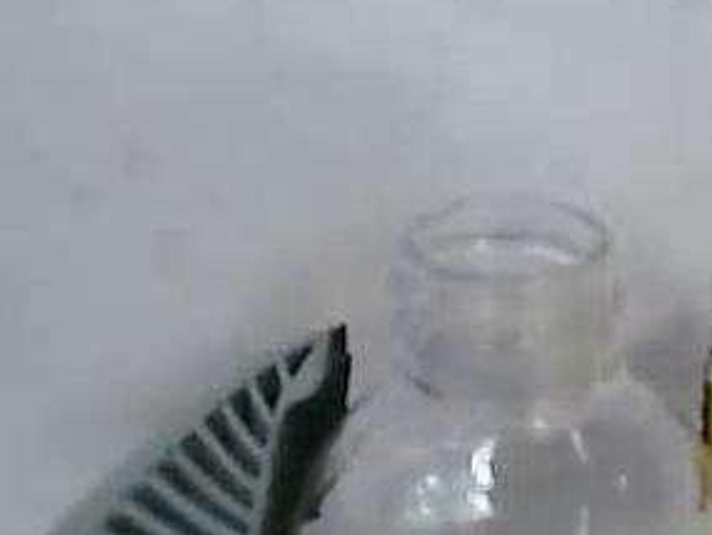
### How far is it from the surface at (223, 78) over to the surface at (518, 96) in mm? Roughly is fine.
Approximately 38mm

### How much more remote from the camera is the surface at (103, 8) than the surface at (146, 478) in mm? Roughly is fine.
Approximately 39mm

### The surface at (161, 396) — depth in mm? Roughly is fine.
Approximately 163mm

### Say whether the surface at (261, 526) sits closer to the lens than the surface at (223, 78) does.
Yep

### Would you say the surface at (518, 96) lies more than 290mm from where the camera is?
Nope

